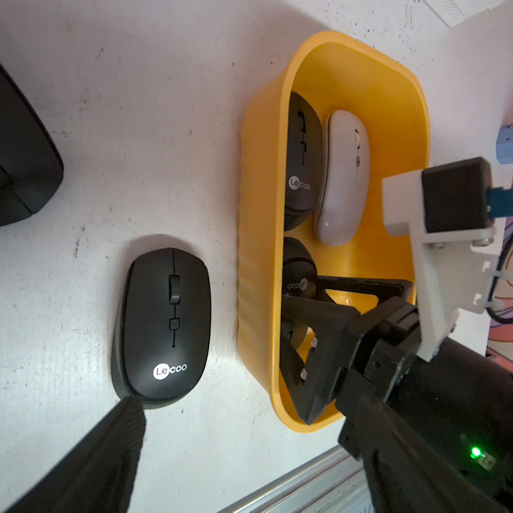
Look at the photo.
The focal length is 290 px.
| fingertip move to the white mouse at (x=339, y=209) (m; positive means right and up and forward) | [+0.080, +0.007, +0.175] |
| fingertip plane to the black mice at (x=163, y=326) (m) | 0.071 |
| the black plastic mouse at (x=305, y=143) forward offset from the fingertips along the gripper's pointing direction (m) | 0.160 |
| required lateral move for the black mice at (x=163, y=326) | left |
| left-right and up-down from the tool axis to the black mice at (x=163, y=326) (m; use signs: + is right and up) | [-0.050, -0.026] |
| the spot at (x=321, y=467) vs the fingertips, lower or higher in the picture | lower |
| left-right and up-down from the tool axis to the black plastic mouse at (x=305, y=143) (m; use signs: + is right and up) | [+0.043, +0.060] |
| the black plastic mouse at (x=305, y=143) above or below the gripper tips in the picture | above |
